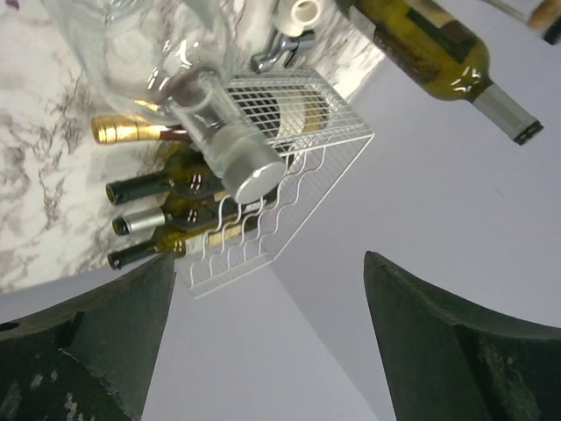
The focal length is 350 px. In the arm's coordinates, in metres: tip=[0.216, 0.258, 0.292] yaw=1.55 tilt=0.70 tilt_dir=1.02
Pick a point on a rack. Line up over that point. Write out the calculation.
Rack: pixel (326, 132)
Going straight down, the gripper lands at: (140, 85)
Offset right in the picture ~ 0.180 m
Offset up in the picture ~ -0.231 m
Picture right, in the arm's axes = (cos(yaw), sin(yaw)) = (cos(1.55), sin(1.55)) = (0.021, 1.000)
Picture up, in the arm's axes = (-sin(yaw), cos(yaw)) = (-1.000, 0.021)
Move = offset right * picture right + offset up * picture up = 0.180 * (0.021, 1.000) + (-0.231) * (-1.000, 0.021) = (0.235, 0.175) m
Goal = tip + move = (0.216, 0.258) + (0.235, 0.175) = (0.451, 0.433) m
Length of the move = sqrt(0.235**2 + 0.175**2) = 0.293 m
Lined up before the move (within 0.02 m)? 0.293 >= 0.02, so no
